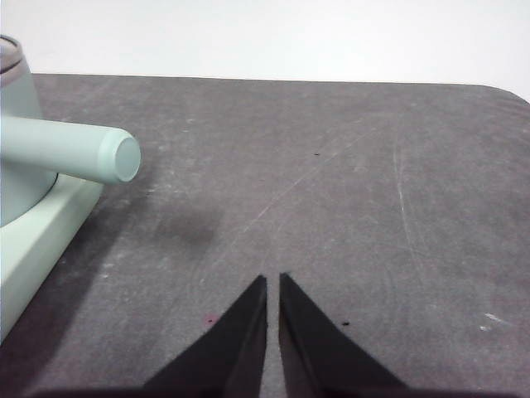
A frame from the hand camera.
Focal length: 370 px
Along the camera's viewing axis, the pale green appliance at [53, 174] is 10.6 inches out.
